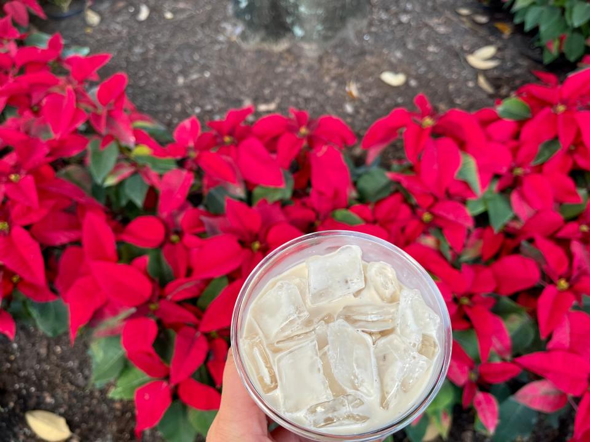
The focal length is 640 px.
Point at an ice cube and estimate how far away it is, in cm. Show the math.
Location: (351, 356)
Opposite edges: (337, 320), (367, 395)
Apparent size = √((367 - 337)² + (395 - 320)²) = 81 px
Actual size ≈ 3.4 cm
Distance from the camera = focal length · actual size / apparent size = 640 · 3.4 / 81 = 26.9 cm
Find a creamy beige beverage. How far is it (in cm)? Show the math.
Location: (340, 343)
Opposite edges: (244, 330), (437, 356)
Apparent size = √((437 - 244)² + (356 - 330)²) = 195 px
Actual size ≈ 8.3 cm
Distance from the camera = focal length · actual size / apparent size = 640 · 8.3 / 195 = 27.2 cm
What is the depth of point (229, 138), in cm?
36.7
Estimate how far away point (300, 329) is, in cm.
27.8
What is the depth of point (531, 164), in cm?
36.4
